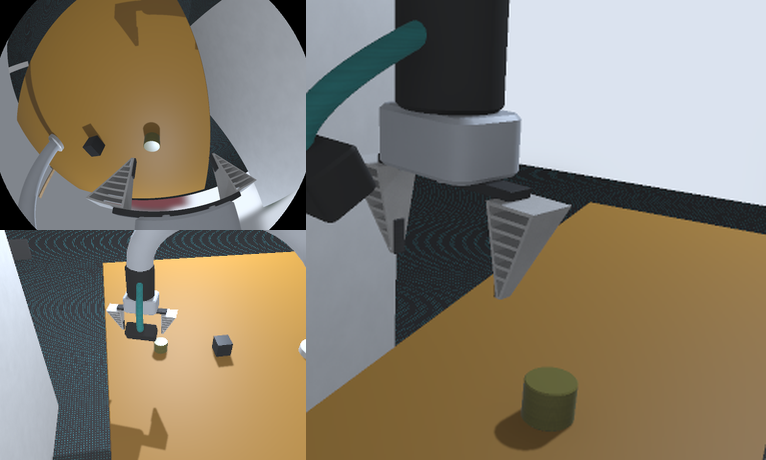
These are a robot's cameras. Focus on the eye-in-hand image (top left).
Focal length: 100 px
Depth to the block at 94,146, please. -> 23.3 centimetres
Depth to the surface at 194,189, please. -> 47.0 centimetres
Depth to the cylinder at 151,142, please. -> 21.9 centimetres
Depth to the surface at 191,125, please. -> 23.1 centimetres
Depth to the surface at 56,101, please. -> 20.6 centimetres
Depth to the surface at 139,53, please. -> 15.8 centimetres
